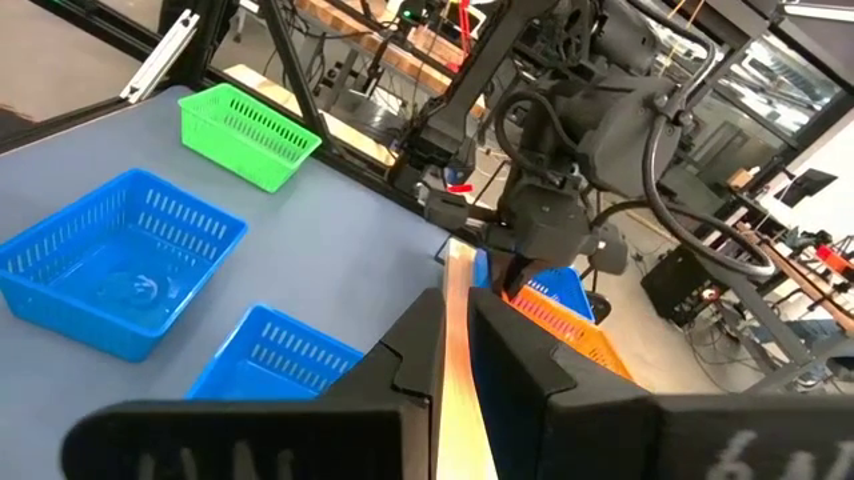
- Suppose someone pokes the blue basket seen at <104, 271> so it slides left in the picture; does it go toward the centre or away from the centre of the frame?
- away from the centre
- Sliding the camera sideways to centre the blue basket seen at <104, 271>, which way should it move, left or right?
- left
